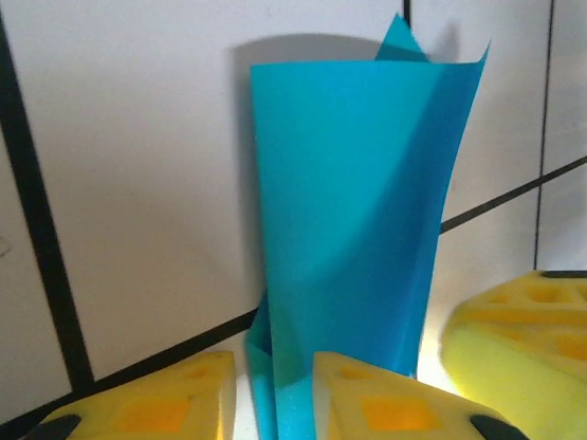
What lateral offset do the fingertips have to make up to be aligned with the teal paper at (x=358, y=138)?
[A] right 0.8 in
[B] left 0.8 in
A
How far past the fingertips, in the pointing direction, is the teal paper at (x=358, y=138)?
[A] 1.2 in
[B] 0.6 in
A
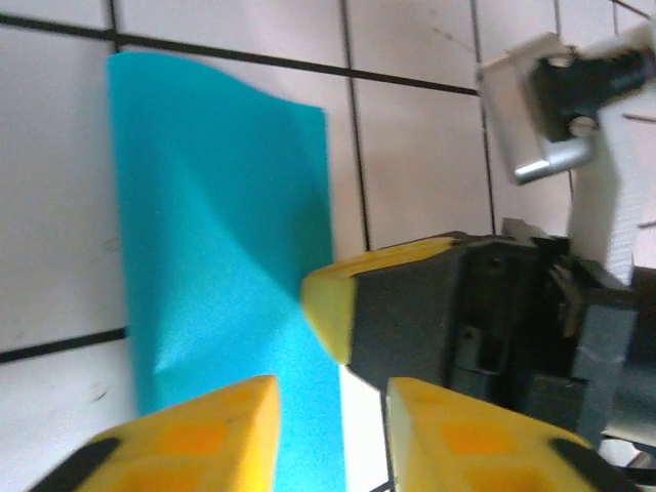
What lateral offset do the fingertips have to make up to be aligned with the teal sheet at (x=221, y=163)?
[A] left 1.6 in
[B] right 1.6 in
A
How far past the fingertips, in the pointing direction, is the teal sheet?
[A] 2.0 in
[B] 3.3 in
B
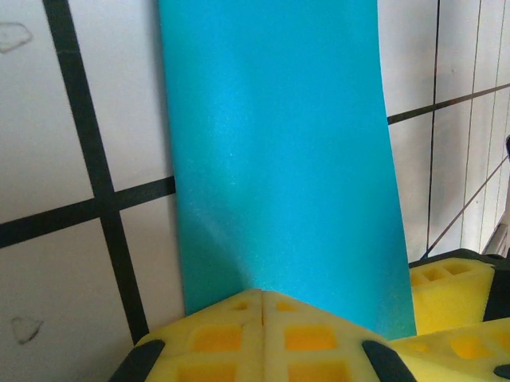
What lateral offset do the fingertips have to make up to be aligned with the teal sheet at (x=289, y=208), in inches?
right 0.4 in
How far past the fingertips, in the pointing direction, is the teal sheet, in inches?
0.7 in
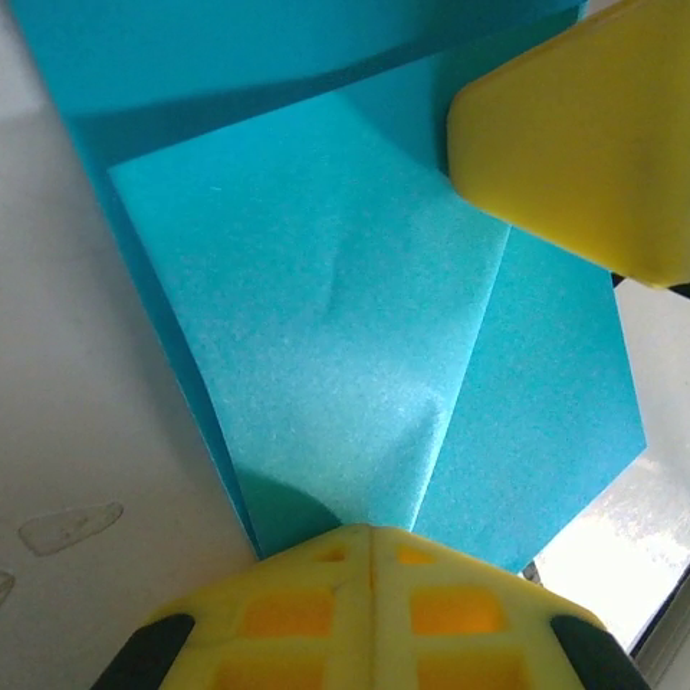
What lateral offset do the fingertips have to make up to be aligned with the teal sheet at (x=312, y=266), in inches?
left 0.3 in
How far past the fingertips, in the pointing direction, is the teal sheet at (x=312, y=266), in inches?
0.4 in
